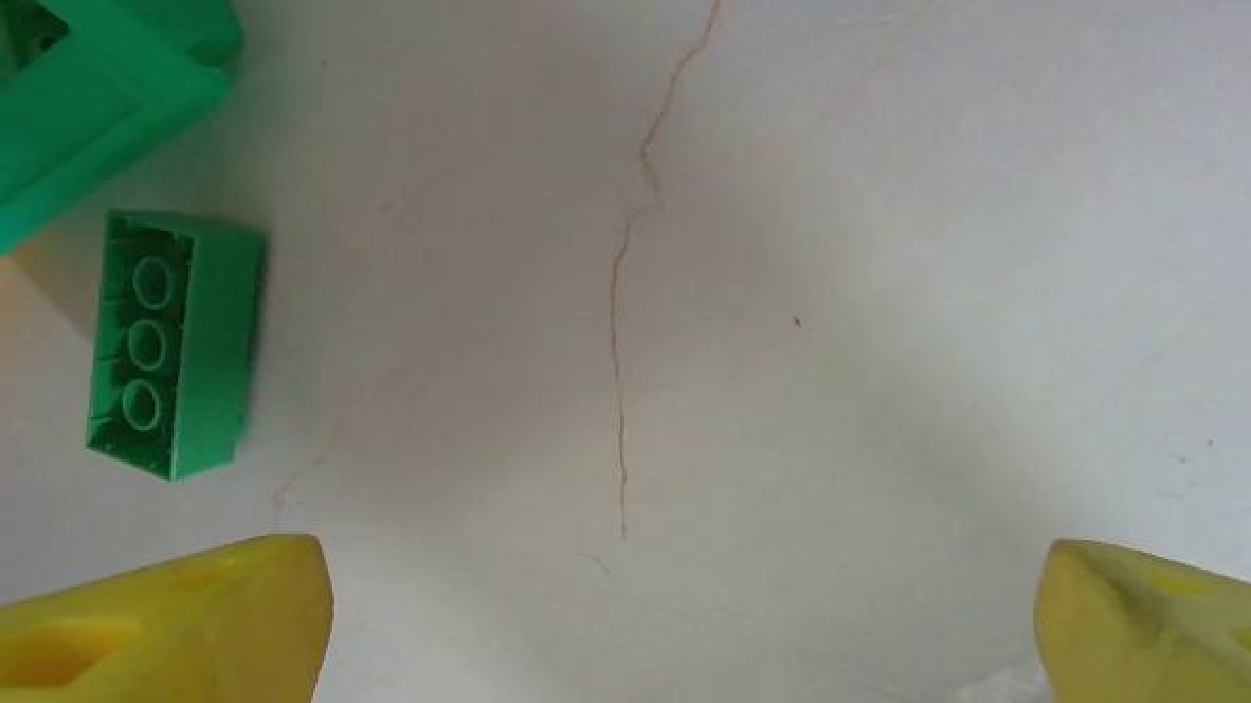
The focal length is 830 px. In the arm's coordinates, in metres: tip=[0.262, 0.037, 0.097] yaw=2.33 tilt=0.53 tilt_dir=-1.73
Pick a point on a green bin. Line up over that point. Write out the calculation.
Green bin: pixel (104, 89)
Spot straight below the gripper: (819, 425)
Error right in the picture ≈ -0.155 m
Error up in the picture ≈ 0.071 m
Picture right, in the arm's axes = (cos(yaw), sin(yaw)) = (cos(2.33), sin(2.33)) = (-0.688, 0.725)
Picture up, in the arm's axes = (-sin(yaw), cos(yaw)) = (-0.725, -0.688)
Move = error right * picture right + error up * picture up = -0.155 * (-0.688, 0.725) + 0.071 * (-0.725, -0.688) = (0.055, -0.161) m
Target = tip + move = (0.262, 0.037) + (0.055, -0.161) = (0.317, -0.124) m
Length of the move = sqrt(0.055^2 + (-0.161)^2) = 0.170 m
Lined up to begin with (within 0.02 m)? 0.170 >= 0.02, so no
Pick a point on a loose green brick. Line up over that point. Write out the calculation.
Loose green brick: pixel (174, 341)
Spot straight below the gripper: (819, 425)
Error right in the picture ≈ -0.161 m
Error up in the picture ≈ 0.011 m
Picture right, in the arm's axes = (cos(yaw), sin(yaw)) = (cos(2.33), sin(2.33)) = (-0.688, 0.725)
Picture up, in the arm's axes = (-sin(yaw), cos(yaw)) = (-0.725, -0.688)
Move = error right * picture right + error up * picture up = -0.161 * (-0.688, 0.725) + 0.011 * (-0.725, -0.688) = (0.103, -0.124) m
Target = tip + move = (0.262, 0.037) + (0.103, -0.124) = (0.365, -0.087) m
Length of the move = sqrt(0.103^2 + (-0.124)^2) = 0.161 m
Lined up to begin with (within 0.02 m)? 0.161 >= 0.02, so no
